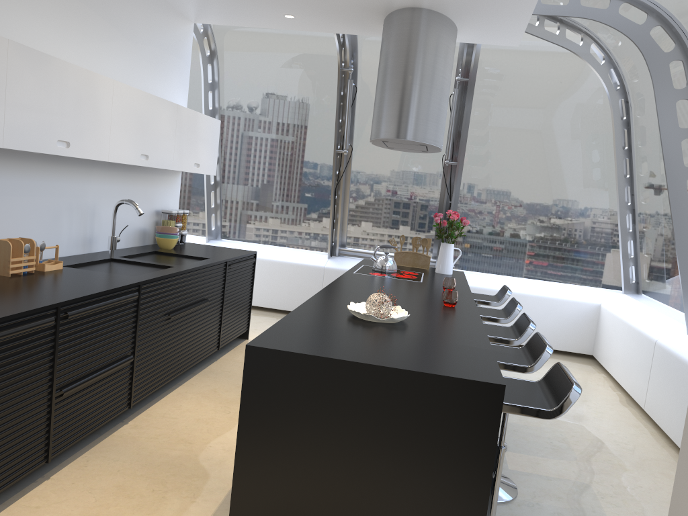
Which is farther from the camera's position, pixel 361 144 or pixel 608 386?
pixel 361 144

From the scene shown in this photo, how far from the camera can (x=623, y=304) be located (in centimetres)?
618

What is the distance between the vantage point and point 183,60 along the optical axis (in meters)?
5.43

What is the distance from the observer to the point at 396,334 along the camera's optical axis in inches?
111

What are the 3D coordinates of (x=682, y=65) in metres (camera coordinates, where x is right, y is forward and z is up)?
(2.65, 4.66, 1.51)

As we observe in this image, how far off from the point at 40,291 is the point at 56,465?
0.87 m

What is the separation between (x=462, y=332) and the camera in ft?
9.95

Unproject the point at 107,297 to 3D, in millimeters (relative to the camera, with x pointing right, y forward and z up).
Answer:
(-1237, 3111, -205)

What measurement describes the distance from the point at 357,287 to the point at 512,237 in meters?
3.34

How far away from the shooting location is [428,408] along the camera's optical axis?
226 centimetres

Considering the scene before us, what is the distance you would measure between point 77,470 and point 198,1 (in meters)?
3.68

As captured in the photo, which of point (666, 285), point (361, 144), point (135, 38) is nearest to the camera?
point (135, 38)

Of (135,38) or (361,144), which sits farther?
(361,144)

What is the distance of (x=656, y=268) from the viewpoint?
609cm

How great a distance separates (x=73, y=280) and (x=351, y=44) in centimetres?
409

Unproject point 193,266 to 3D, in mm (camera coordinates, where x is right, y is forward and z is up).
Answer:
(-1075, 4245, -60)

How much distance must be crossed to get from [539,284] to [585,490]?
3695 mm

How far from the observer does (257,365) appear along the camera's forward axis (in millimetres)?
2350

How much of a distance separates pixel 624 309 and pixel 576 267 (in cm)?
104

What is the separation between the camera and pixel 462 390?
2233 mm

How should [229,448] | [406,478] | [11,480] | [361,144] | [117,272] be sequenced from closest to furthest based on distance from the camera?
[406,478]
[11,480]
[229,448]
[117,272]
[361,144]

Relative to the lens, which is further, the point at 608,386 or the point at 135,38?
the point at 608,386

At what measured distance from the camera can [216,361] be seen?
16.1ft
